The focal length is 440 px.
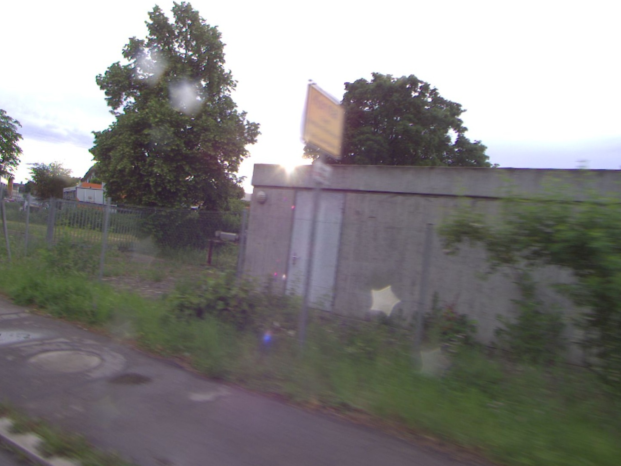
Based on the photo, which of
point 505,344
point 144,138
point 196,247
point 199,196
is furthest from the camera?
point 196,247

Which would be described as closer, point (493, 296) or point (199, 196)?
point (493, 296)

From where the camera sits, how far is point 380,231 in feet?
30.4

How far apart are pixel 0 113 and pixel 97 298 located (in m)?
25.7

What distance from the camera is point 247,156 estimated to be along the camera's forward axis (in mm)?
21376

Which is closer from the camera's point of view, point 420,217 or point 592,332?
point 592,332

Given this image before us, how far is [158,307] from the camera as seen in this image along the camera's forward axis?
23.0 ft

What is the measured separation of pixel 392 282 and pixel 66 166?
180 ft

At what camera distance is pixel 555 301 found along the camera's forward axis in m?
7.80

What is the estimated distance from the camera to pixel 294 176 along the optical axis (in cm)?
1026

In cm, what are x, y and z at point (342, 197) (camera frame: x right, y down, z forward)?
(68, -73, 974)

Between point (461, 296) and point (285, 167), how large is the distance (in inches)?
184

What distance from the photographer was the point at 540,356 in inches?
305

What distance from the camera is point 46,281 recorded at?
6.95 m

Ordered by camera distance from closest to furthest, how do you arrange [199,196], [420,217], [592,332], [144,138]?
[592,332] < [420,217] < [144,138] < [199,196]

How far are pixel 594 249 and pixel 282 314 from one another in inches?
143

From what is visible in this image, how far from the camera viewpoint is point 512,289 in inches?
318

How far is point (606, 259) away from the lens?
434cm

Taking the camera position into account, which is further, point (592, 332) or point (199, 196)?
point (199, 196)

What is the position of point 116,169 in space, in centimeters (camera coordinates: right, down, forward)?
(-889, -280, 1981)

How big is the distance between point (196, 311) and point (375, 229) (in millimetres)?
4522

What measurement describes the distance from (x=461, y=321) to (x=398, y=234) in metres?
1.98

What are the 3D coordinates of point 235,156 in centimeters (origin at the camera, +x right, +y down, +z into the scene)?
(-354, -343, 2076)
